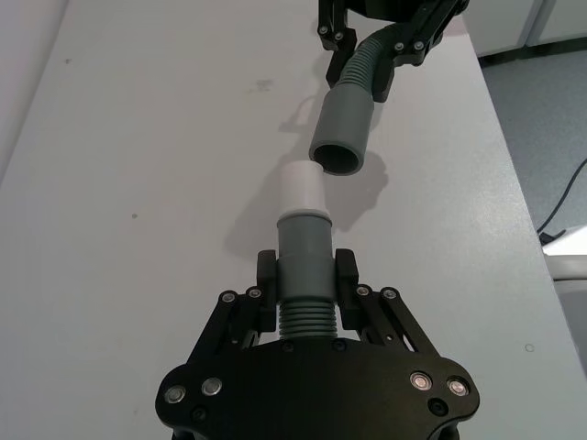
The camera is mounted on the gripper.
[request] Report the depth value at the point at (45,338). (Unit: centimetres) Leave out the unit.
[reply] 24.5
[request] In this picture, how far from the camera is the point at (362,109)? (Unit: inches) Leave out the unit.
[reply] 7.1
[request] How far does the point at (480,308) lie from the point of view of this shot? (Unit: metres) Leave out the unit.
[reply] 0.240
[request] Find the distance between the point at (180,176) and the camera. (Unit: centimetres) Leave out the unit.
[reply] 32.1
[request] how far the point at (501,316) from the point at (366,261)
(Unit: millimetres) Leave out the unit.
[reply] 94
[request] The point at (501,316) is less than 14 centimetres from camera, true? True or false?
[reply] false
